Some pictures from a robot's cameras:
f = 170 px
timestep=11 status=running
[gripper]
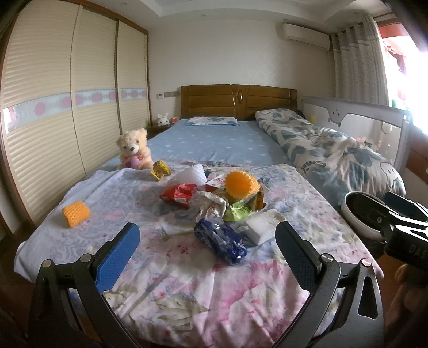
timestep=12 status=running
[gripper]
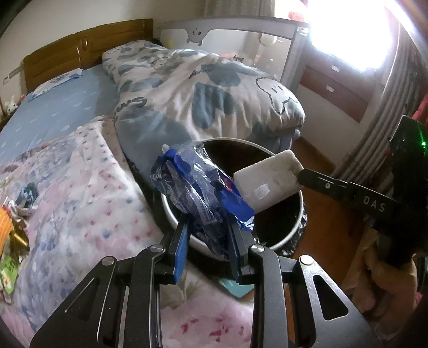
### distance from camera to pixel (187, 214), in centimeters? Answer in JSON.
{"value_cm": 10.9}

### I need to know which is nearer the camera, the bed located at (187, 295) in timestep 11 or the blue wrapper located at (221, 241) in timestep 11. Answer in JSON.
{"value": "bed"}

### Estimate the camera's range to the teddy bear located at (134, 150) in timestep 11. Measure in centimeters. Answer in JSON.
{"value_cm": 63.5}

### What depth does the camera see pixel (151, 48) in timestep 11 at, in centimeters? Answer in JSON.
{"value_cm": 209.1}

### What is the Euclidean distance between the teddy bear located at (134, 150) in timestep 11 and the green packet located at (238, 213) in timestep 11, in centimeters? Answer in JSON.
{"value_cm": 50.6}

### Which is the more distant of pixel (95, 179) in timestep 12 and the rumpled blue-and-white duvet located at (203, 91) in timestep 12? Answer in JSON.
{"value": "rumpled blue-and-white duvet located at (203, 91) in timestep 12"}

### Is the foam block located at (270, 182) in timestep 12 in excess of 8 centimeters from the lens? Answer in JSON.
{"value": true}

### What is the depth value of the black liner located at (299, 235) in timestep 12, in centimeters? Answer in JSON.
{"value_cm": 18.4}

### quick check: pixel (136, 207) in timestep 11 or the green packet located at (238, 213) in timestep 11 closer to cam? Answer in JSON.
{"value": "green packet located at (238, 213) in timestep 11"}

